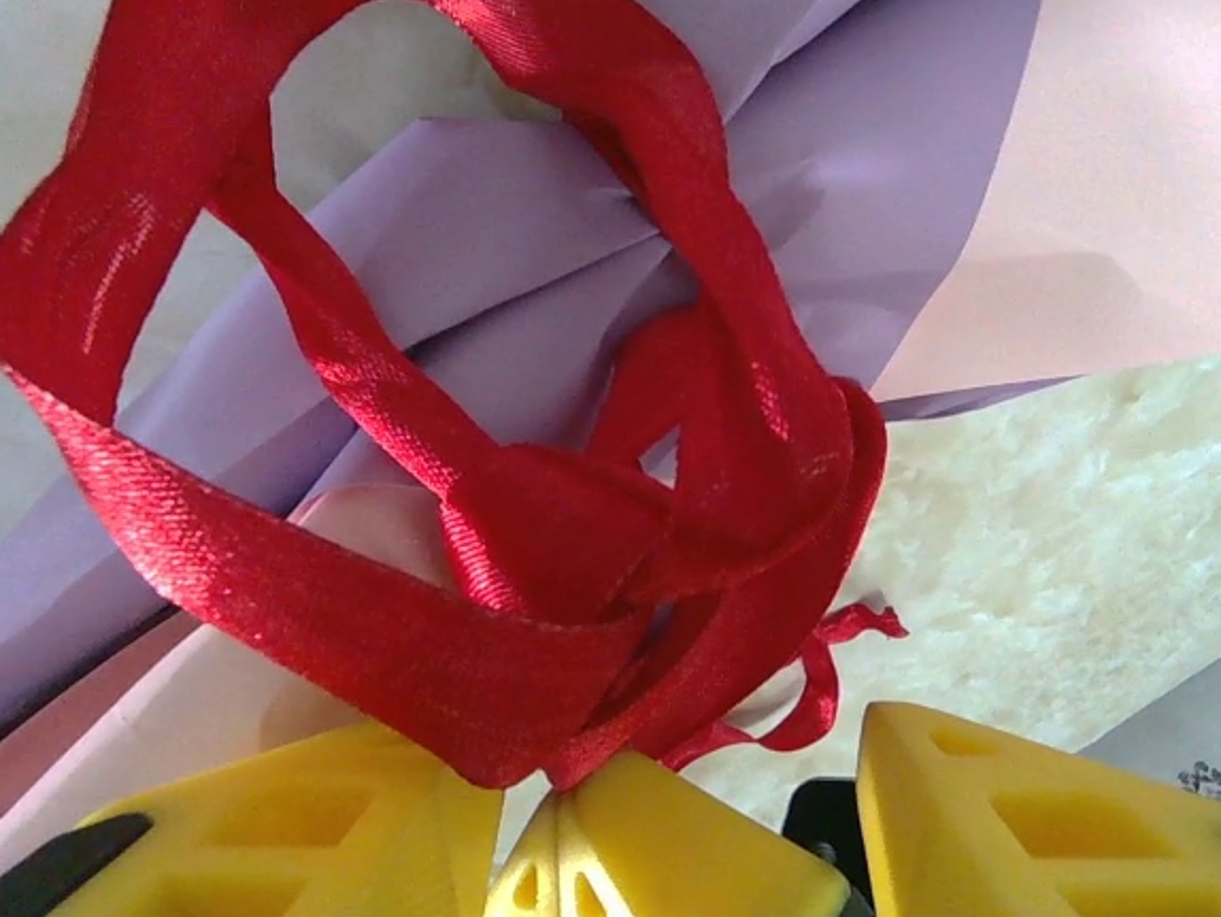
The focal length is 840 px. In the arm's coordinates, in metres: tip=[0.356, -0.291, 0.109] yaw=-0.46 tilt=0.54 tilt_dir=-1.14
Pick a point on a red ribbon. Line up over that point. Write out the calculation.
Red ribbon: at (522, 671)
Going straight down, the gripper lands at: (652, 679)
Offset right in the picture ≈ -0.015 m
Offset up in the picture ≈ 0.018 m
Picture right, in the arm's axes = (cos(yaw), sin(yaw)) = (cos(-0.46), sin(-0.46)) = (0.896, -0.444)
Picture up, in the arm's axes = (-sin(yaw), cos(yaw)) = (0.444, 0.896)
Move = offset right · picture right + offset up · picture up = -0.015 · (0.896, -0.444) + 0.018 · (0.444, 0.896) = (-0.005, 0.023) m
Target = tip + move = (0.356, -0.291) + (-0.005, 0.023) = (0.351, -0.268) m
Distance to move = √((-0.005)² + 0.023²) = 0.024 m
Lined up before moving (within 0.02 m)? 0.024 ≥ 0.02, so no
